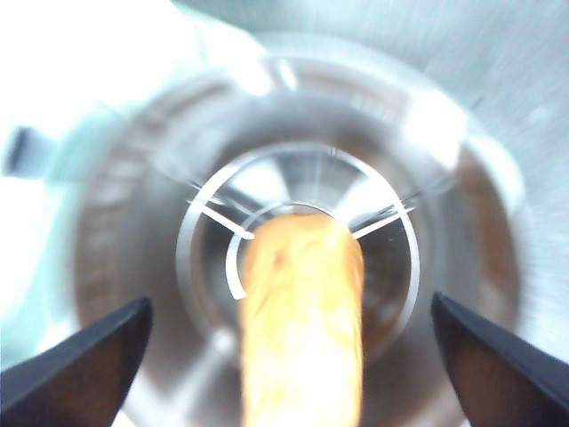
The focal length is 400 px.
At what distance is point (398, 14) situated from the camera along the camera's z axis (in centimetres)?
25.9

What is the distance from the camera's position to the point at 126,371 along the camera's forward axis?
0.107 meters

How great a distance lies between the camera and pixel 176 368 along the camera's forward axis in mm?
227

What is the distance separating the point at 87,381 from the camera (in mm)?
91

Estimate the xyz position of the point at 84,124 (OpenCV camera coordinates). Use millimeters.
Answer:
(-100, -42, 195)

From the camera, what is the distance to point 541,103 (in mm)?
251

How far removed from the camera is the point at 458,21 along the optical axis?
0.836 ft

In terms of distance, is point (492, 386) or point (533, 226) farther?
point (533, 226)

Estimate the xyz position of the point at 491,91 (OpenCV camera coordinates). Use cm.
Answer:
(12.6, -7.6, 25.4)

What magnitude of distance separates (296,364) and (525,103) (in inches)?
8.78

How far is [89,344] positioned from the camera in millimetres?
91

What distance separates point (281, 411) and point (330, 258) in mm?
52

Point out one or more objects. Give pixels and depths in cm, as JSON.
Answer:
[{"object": "orange-brown potato", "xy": [302, 321], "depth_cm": 13.3}]

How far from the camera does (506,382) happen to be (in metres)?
0.086

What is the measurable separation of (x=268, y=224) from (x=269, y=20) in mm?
170

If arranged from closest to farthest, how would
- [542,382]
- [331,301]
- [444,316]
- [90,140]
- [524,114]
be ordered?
1. [542,382]
2. [444,316]
3. [331,301]
4. [90,140]
5. [524,114]

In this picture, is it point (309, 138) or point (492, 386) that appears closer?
point (492, 386)

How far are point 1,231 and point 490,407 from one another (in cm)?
19.2
